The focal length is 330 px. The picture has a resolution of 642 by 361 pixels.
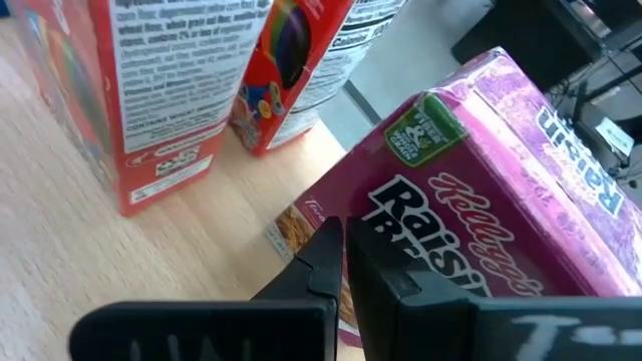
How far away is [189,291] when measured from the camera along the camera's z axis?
0.474 feet

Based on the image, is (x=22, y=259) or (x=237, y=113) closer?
(x=22, y=259)

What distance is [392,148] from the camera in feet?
0.290

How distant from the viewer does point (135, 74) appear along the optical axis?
7.3 centimetres

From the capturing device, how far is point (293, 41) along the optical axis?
12.2cm

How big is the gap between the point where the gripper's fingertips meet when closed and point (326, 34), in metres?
0.070

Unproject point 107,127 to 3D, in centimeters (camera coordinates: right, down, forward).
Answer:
(-5.7, -1.4, 8.7)

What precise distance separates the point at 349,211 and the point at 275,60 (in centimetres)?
6.9

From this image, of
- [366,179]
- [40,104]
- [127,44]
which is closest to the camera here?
[127,44]

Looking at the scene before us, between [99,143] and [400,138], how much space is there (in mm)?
94

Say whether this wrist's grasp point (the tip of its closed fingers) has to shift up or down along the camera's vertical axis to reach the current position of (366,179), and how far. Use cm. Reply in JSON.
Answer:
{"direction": "up", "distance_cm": 1.9}

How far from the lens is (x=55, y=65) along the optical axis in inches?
3.76

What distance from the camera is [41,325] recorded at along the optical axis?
0.120m

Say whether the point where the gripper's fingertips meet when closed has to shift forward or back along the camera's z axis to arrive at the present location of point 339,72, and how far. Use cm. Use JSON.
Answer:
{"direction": "forward", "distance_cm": 3.6}

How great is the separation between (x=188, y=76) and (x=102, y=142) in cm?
4.0

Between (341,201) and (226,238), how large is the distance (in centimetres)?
7.5

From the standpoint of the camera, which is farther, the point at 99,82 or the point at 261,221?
the point at 261,221

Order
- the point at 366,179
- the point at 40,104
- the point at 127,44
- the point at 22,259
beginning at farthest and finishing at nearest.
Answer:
the point at 40,104 → the point at 22,259 → the point at 366,179 → the point at 127,44

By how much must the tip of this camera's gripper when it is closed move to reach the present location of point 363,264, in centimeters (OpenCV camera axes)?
(0.0, 0.1, -2.9)

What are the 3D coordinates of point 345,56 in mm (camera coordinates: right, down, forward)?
(10, -51, 135)

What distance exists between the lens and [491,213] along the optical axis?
7.8 centimetres

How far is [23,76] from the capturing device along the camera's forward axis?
150 mm

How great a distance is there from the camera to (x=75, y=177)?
0.143 meters

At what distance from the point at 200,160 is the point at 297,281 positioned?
0.311 feet

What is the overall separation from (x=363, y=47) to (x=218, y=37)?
7.8 cm

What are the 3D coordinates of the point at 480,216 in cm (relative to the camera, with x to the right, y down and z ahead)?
(3.9, 0.8, 8.0)

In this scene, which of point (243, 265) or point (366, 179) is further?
point (243, 265)
